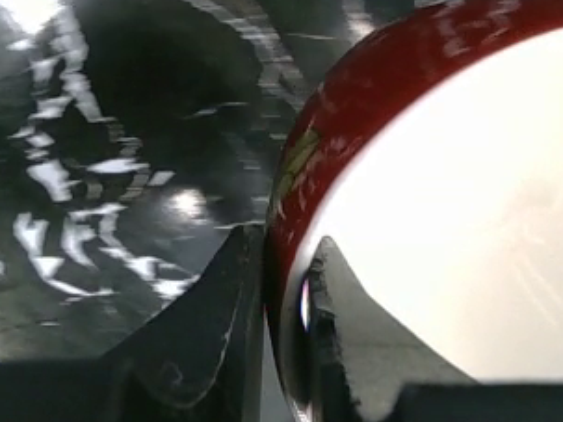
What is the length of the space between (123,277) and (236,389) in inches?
6.57

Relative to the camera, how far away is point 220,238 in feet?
0.863

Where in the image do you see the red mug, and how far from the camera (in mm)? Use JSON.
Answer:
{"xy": [556, 205], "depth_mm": 171}

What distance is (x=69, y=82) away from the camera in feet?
0.729

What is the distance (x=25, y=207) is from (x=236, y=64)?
0.083 metres

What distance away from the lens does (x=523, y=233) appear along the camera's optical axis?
17.5cm

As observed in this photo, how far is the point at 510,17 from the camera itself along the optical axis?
116mm

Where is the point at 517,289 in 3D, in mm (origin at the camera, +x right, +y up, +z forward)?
(57, -19, 175)

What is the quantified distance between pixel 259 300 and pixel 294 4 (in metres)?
0.150

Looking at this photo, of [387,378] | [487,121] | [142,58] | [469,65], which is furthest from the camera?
[142,58]

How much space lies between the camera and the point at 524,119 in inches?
6.33

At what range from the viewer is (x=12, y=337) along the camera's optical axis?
23.7cm

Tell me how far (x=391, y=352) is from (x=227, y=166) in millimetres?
177

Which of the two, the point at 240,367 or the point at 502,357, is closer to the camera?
the point at 240,367

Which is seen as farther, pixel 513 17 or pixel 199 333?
pixel 513 17

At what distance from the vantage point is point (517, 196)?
17.3 centimetres

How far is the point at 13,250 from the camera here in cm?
22.9

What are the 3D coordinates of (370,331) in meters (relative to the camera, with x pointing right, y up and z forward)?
(0.011, -0.015, 0.091)
